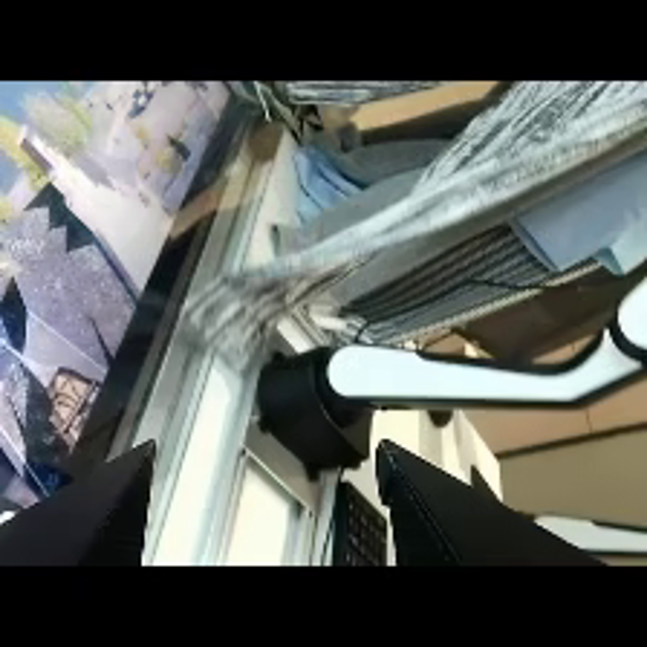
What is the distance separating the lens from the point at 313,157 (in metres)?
0.959

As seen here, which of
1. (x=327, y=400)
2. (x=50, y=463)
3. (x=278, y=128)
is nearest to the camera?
(x=50, y=463)

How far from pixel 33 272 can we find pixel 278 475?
1.039 ft

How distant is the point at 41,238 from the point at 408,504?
47.2 centimetres

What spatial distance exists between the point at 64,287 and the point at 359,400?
0.901 ft

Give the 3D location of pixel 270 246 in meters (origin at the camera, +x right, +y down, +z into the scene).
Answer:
(-0.036, -0.104, 0.824)

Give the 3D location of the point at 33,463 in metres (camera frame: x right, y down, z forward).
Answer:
(-0.182, 0.088, 0.473)

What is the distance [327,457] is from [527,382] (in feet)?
0.772

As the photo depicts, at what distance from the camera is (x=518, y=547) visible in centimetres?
10.8

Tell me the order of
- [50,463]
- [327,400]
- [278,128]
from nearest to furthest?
[50,463]
[327,400]
[278,128]

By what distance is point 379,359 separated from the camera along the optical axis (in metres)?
0.631

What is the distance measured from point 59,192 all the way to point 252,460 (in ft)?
0.998

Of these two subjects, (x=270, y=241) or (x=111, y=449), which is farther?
(x=270, y=241)

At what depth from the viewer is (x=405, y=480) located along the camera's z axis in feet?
0.455

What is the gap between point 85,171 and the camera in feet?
1.979

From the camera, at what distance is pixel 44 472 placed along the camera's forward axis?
0.478 m

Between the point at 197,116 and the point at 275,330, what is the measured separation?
0.259 metres

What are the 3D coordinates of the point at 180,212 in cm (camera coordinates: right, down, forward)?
(-12.2, -12.5, 70.7)

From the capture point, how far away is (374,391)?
2.054 feet

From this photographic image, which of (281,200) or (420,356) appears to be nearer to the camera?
(420,356)

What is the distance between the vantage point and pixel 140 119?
0.695 m

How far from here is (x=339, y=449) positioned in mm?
702

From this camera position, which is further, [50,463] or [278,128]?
[278,128]
